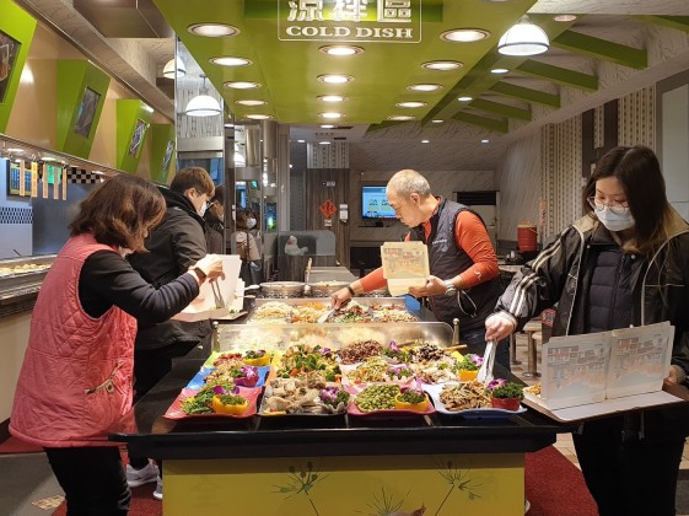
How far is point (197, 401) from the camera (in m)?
2.201
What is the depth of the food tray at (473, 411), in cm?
220.5
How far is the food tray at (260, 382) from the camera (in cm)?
274.4
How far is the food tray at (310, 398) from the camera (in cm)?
217.6
